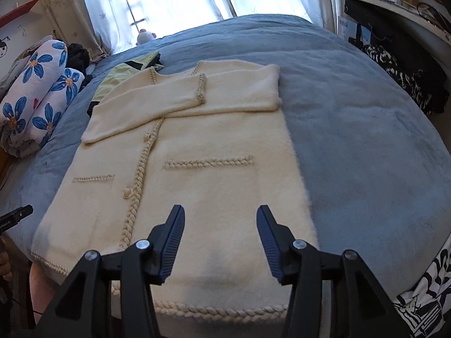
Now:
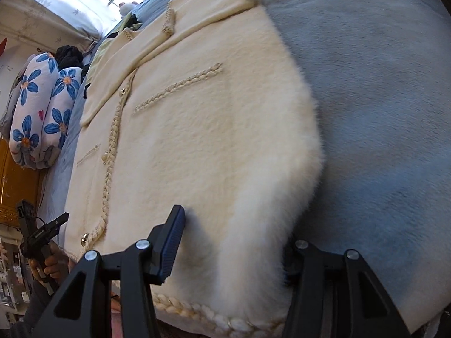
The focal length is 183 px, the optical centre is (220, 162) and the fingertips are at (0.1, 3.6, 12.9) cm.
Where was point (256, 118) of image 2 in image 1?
[276, 203]
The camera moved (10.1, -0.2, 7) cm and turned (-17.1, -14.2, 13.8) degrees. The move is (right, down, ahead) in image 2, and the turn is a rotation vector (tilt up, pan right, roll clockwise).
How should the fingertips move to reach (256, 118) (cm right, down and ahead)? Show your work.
In image 1: (276, 203)
Lens distortion: too large to triangulate
Estimated depth ≈ 13.0 cm
Right of the camera = (x - centre x) * depth / focal length = (256 - 220) * 13.0 / 183 = 2.6 cm
Down from the camera = (y - centre y) * depth / focal length = (118 - 162) * 13.0 / 183 = -3.1 cm
From the fingertips = (right, down, depth) - fingertips = (2.6, -3.1, 13.0) - (0.1, 3.6, 12.9) = (2.5, -6.7, 0.1) cm
Between the fingers? no
